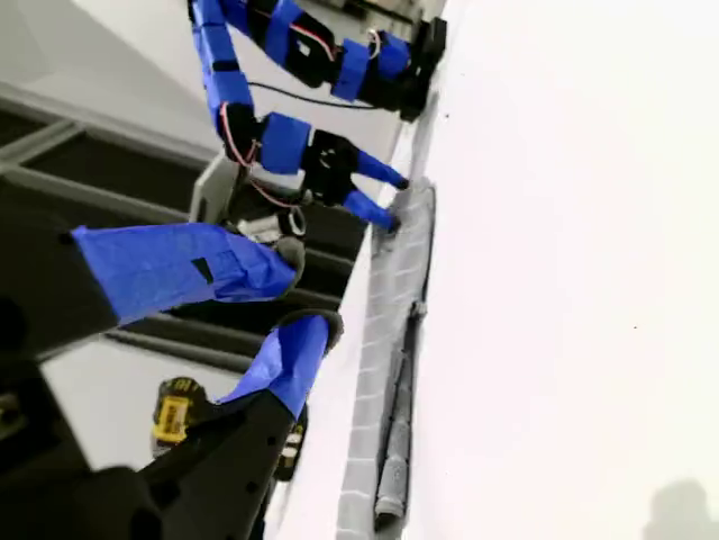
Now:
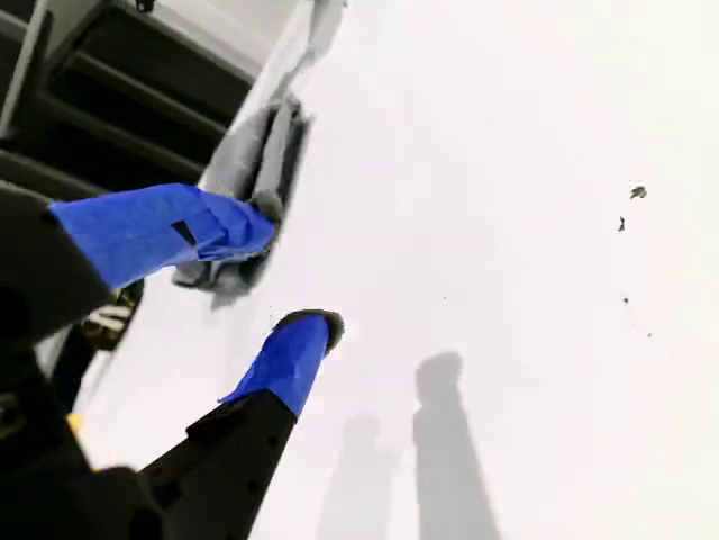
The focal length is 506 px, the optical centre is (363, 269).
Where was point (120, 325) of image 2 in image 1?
[294, 452]
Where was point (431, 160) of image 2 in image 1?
[590, 214]
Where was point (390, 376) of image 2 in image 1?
[609, 430]
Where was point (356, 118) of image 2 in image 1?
[495, 204]
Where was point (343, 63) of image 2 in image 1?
[467, 164]
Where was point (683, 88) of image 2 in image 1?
out of view
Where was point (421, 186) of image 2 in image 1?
[587, 239]
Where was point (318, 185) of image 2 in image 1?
[470, 272]
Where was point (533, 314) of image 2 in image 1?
out of view
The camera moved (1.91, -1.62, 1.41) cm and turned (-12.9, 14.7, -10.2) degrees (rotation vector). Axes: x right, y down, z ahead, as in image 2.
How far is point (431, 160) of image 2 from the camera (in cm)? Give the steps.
In image 1: (590, 214)
Lens distortion: small
Corrected for the turn = (590, 214) rotated by (12.9, -14.7, 10.2) degrees = (469, 132)
Parallax in x = 469 − 431 = 38 px
Pixels from centre = 469 − 363 = 106 px
Depth = (focal length × move right − pixels from centre × move ahead) / parallax = (506 × 1.91 − 106 × 1.41) / 38 = (966.46 − 149.46) / 38 = 817 / 38 = 21.5 cm
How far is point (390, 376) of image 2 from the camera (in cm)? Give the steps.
In image 1: (609, 430)
Lens distortion: small
Corrected for the turn = (609, 430) rotated by (12.9, -14.7, 10.2) degrees = (438, 328)
Parallax in x = 438 − 390 = 48 px
Pixels from centre = 438 − 363 = 75 px
Depth = (focal length × move right − pixels from centre × move ahead) / parallax = (506 × 1.91 − 75 × 1.41) / 48 = (966.46 − 105.75) / 48 = 860.71 / 48 = 17.9 cm
